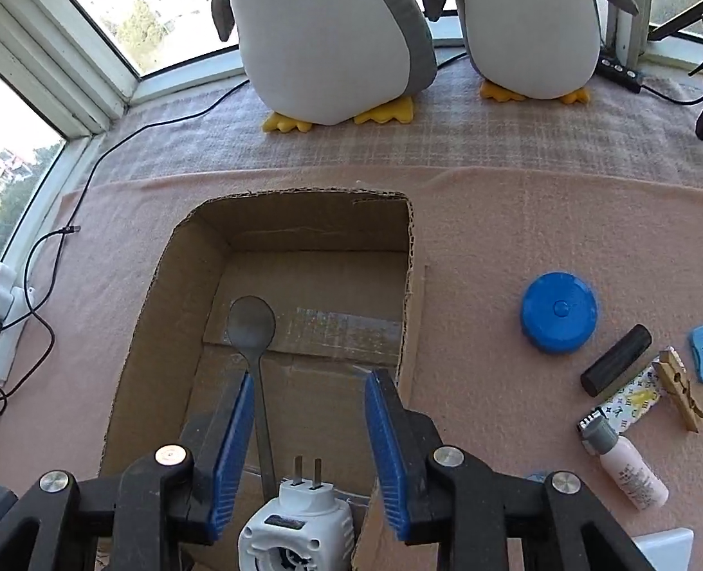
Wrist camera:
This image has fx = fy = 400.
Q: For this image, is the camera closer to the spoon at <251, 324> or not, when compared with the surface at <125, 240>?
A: Yes.
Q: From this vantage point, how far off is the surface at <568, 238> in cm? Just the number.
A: 24.4
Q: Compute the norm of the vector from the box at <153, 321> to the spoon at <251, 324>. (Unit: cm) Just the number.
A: 7.0
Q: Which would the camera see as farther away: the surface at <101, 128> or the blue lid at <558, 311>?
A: surface at <101, 128>
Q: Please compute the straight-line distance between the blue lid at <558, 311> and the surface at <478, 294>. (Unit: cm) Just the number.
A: 5.4
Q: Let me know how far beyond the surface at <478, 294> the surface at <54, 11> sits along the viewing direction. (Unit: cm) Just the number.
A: 8.8
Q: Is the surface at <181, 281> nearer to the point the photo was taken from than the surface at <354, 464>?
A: No.
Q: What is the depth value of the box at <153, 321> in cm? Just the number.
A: 24.5
